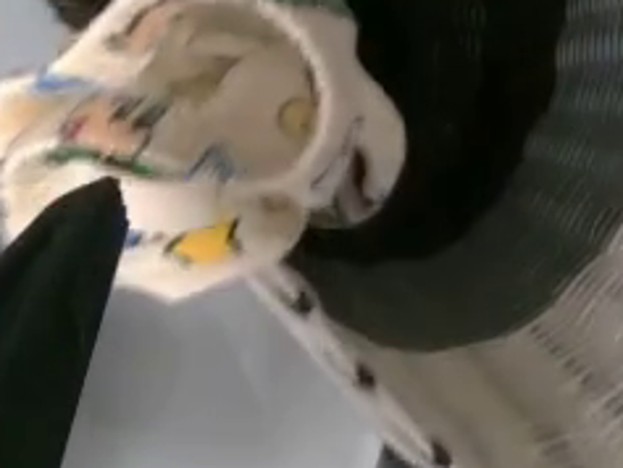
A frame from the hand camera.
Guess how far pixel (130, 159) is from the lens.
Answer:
22.6 centimetres.
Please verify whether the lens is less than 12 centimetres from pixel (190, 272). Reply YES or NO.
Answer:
NO.
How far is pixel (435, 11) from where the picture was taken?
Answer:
67.6 centimetres.
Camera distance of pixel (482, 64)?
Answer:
64.9 centimetres.
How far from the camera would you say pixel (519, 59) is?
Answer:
61.0 centimetres.
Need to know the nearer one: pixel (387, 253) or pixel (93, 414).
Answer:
Pixel (387, 253).
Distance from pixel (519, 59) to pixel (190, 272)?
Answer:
41.9 centimetres.
